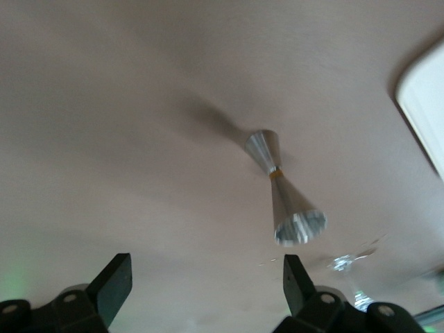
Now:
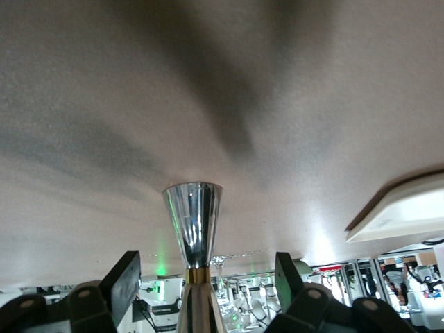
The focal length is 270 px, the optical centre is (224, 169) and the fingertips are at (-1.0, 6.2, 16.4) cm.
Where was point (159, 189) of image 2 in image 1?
[242, 145]
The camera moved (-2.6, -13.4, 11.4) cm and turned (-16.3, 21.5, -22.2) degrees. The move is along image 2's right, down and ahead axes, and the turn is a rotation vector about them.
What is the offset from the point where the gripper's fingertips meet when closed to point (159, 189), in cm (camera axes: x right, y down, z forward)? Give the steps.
Same point in image 1: (242, 145)
Lens distortion: small
Corrected for the turn = (242, 145) rotated by (16.3, -21.5, 22.2) degrees = (163, 51)
Disparity in y = 51 − 189 = -138 px
Pixels from centre = 51 − 169 = -118 px
Depth = (focal length × move down − pixels from centre × move ahead) ÷ disparity = (270 × (-13.4) − (-118) × 11.4) ÷ (-138) = (-3618 − (-1345.2)) ÷ (-138) = -2272.8 ÷ (-138) = 16.5 cm
Right of the camera = (x − centre x) × depth ÷ focal length = (159 − 224) × 16.5 ÷ 270 = -4.0 cm
Down from the camera = (y − centre y) × depth ÷ focal length = (189 − 169) × 16.5 ÷ 270 = 1.2 cm
From the fingertips = (right, down, depth) − fingertips = (-4.0, 1.2, 16.5) − (-1.0, 6.2, 16.4) = (-3.0, -5.0, 0.1) cm
Between the fingers? no
